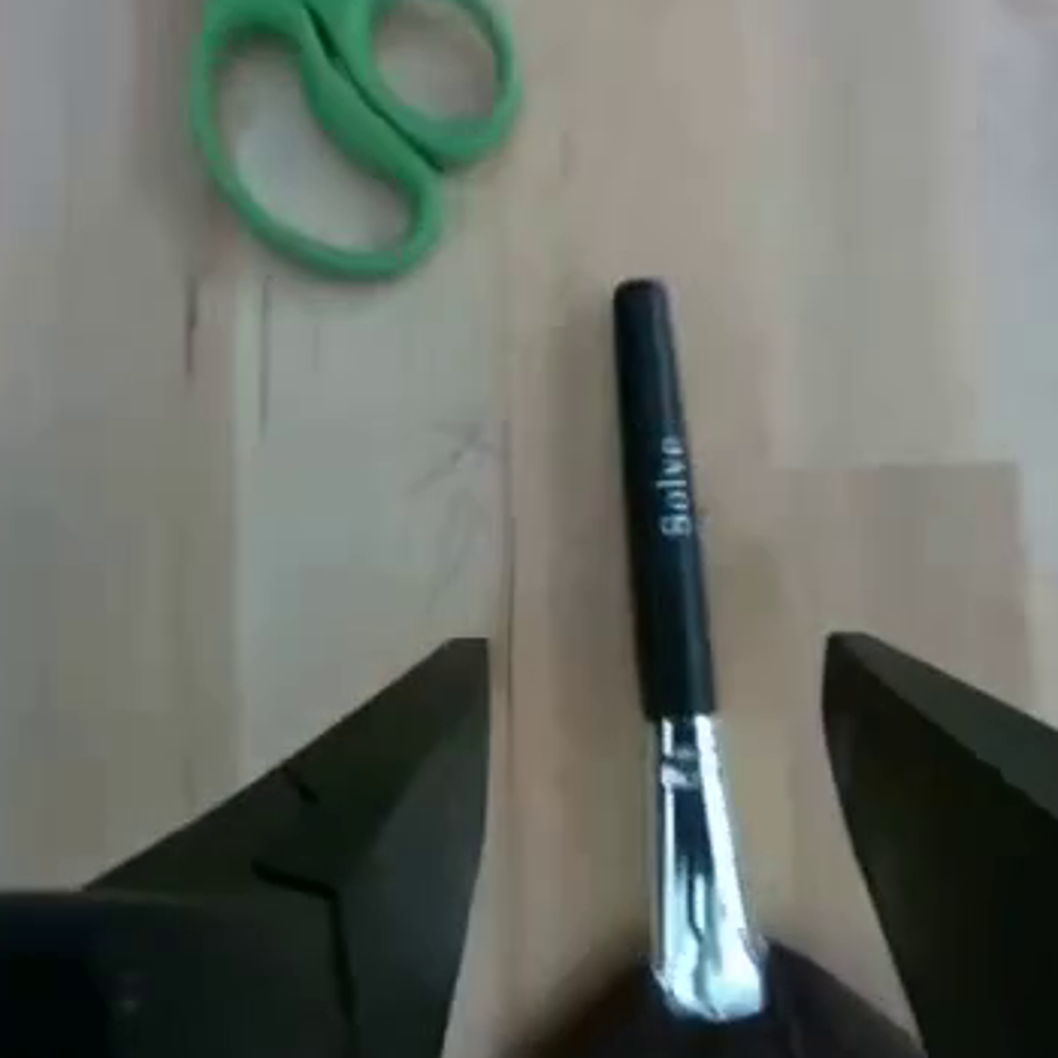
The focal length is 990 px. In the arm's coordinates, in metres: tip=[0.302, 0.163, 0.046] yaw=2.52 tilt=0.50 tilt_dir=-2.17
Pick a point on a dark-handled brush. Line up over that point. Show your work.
Dark-handled brush: at (663, 590)
Going straight down, the gripper lands at: (655, 680)
Offset right in the image ≈ 0.001 m
Offset up in the image ≈ 0.014 m
Image right, in the arm's axes = (cos(yaw), sin(yaw)) = (cos(2.52), sin(2.52)) = (-0.813, 0.582)
Image up, in the arm's axes = (-sin(yaw), cos(yaw)) = (-0.582, -0.813)
Move = offset right × image right + offset up × image up = 0.001 × (-0.813, 0.582) + 0.014 × (-0.582, -0.813) = (-0.009, -0.011) m
Target = tip + move = (0.302, 0.163) + (-0.009, -0.011) = (0.293, 0.152) m
Length of the move = √((-0.009)² + (-0.011)²) = 0.014 m
Lined up to begin with (within 0.02 m)? 0.014 < 0.02, so yes
